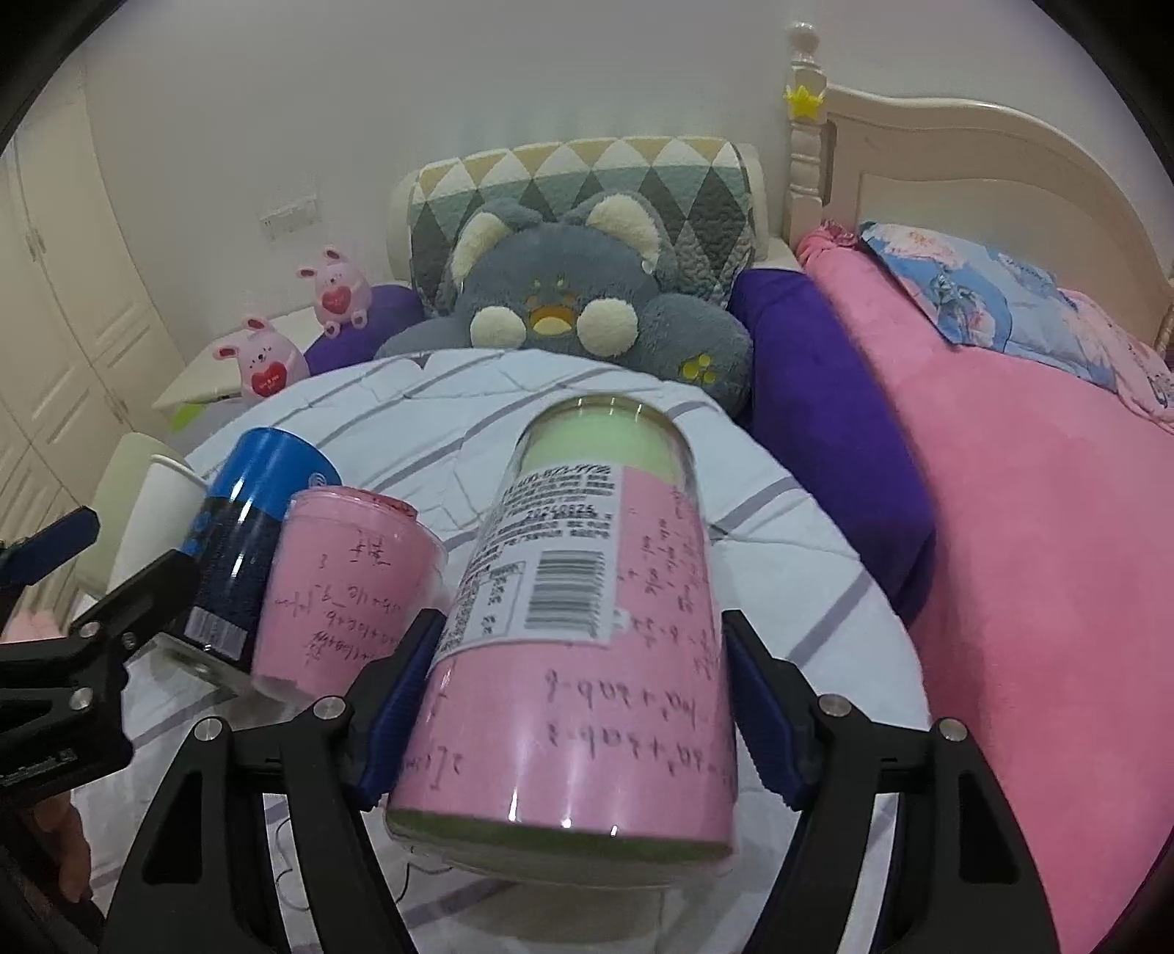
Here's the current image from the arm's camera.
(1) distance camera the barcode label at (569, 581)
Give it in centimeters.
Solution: Around 8.7 cm.
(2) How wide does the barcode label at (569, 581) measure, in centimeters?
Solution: Approximately 1.3 cm.
